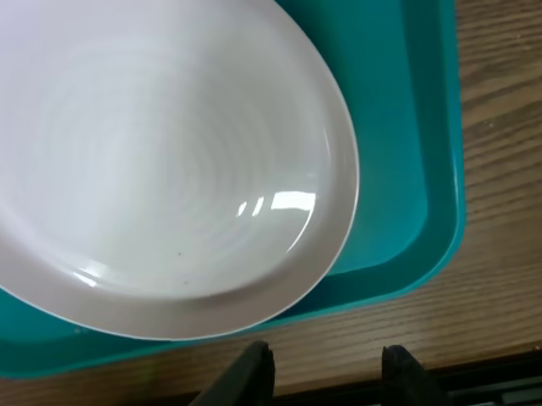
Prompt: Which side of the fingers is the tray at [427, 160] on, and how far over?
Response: right by 0.048 m

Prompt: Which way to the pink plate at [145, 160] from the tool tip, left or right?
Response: left

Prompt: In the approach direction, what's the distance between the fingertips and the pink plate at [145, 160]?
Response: 0.100 m

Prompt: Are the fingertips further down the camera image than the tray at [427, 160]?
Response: yes

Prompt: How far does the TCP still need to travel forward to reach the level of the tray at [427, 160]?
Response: 0.109 m

